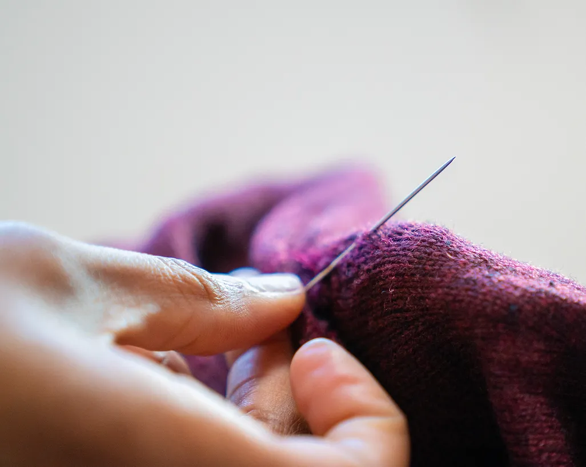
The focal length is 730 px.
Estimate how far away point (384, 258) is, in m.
0.14
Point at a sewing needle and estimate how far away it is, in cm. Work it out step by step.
Position in the image: (375, 227)
Endpoints: (303, 289), (454, 158)
Size in the image = sqrt((454 - 303)^2 + (289 - 158)^2) = 200 px
Real size: about 4.0 cm
Depth = focal length * real size / size in the image = 730 * 4.0 / 200 = 14.6 cm
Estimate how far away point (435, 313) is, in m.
0.13
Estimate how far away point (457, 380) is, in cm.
13.1
